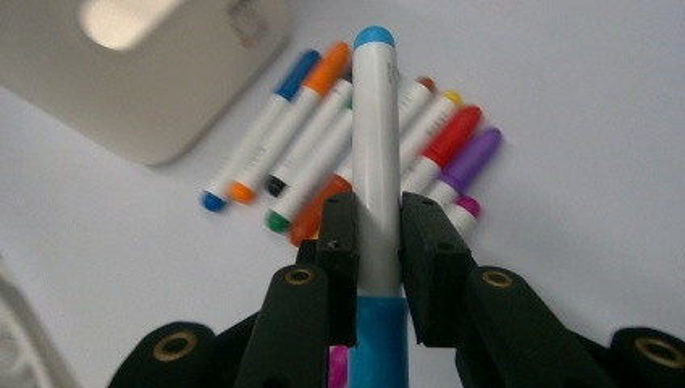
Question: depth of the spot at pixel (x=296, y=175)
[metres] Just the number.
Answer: 0.218

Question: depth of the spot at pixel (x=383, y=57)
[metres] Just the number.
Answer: 0.117

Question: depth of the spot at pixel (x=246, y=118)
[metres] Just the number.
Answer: 0.259

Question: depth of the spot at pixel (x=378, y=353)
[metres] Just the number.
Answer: 0.084

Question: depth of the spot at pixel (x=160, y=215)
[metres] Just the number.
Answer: 0.241

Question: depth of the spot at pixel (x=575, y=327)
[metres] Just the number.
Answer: 0.168

